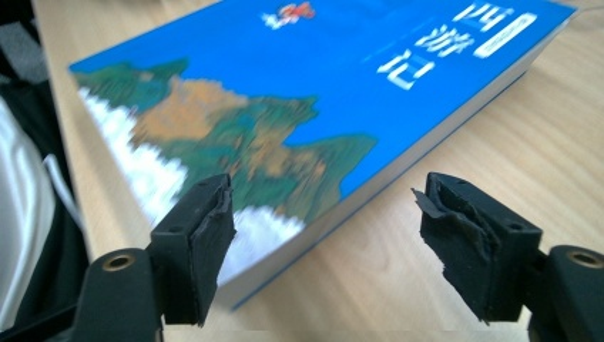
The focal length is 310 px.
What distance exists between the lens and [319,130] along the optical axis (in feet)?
0.480

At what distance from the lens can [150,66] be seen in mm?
176

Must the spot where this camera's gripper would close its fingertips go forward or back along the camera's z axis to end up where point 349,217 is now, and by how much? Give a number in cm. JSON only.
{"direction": "forward", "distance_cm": 4.5}

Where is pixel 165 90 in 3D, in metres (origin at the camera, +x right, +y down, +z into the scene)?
(-0.072, -0.044, 0.165)

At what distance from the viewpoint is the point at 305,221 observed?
12.0cm

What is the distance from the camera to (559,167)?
0.561 ft

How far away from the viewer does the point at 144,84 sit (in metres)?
0.167

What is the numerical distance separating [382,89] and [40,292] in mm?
223

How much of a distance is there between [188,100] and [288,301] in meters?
0.111

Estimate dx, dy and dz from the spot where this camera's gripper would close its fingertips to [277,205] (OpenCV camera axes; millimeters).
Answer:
(-18, 5, 11)

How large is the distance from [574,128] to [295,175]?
178 millimetres

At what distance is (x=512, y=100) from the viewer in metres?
0.199

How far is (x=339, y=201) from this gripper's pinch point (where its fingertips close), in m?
0.015

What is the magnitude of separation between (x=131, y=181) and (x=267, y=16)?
0.137 meters

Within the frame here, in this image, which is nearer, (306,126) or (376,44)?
(306,126)

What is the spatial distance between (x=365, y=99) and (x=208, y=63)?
0.092 metres

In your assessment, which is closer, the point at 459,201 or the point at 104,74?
the point at 459,201

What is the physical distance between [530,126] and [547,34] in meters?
0.051

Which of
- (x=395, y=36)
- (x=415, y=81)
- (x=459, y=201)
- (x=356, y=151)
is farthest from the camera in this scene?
(x=395, y=36)

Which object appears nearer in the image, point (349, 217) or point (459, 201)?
point (459, 201)

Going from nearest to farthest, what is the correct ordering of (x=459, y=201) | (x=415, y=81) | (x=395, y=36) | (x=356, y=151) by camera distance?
1. (x=459, y=201)
2. (x=356, y=151)
3. (x=415, y=81)
4. (x=395, y=36)

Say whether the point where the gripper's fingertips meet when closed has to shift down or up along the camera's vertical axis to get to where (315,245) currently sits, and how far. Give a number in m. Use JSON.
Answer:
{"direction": "down", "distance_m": 0.028}

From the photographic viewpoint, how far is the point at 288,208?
0.403ft

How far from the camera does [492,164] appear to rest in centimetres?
17.3

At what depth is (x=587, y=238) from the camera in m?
0.149

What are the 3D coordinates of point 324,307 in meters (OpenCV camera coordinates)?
(0.010, 0.059, 0.136)

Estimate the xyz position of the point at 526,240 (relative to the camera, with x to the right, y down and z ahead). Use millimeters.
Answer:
(48, 14, 65)
